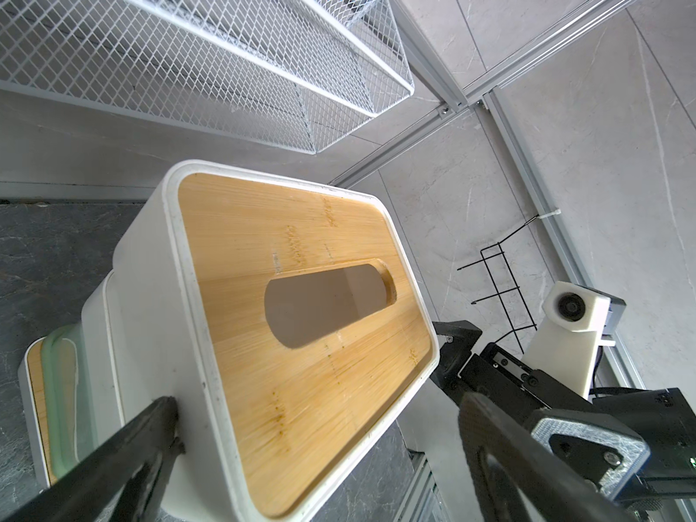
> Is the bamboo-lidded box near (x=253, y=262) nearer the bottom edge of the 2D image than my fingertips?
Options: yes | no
no
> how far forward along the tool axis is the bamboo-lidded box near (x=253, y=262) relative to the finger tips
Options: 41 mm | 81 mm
41 mm
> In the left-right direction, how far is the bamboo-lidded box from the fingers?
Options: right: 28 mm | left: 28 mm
left: 28 mm
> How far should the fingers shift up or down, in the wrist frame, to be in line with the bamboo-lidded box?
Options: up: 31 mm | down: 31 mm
up: 31 mm
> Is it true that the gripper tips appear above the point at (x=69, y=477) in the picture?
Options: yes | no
yes
